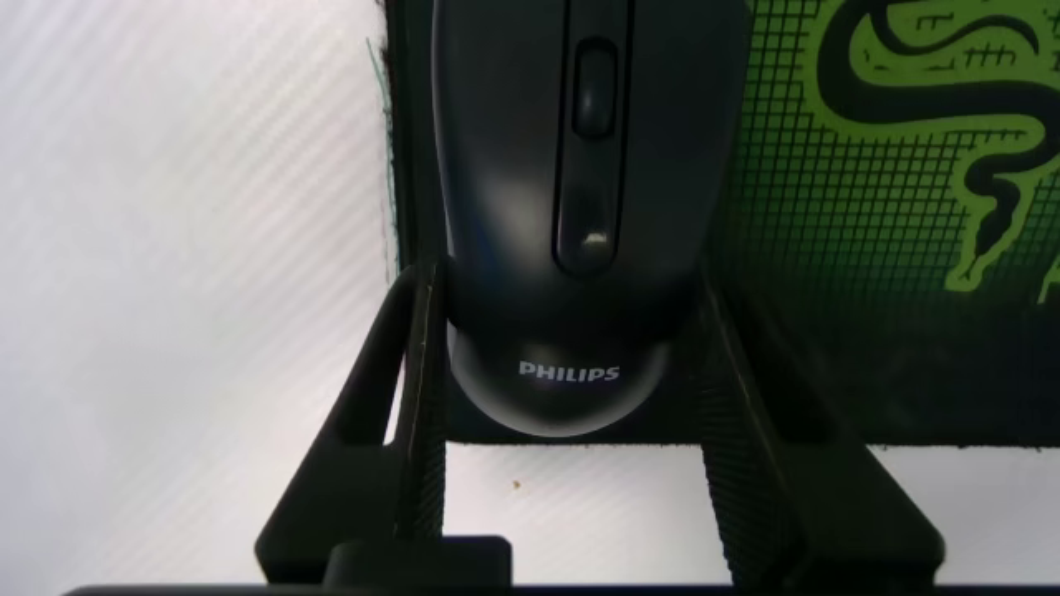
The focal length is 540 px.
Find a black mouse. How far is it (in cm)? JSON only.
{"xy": [590, 85], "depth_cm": 8.8}
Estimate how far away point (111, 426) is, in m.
0.169
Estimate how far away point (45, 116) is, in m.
0.135
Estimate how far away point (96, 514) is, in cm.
18.1
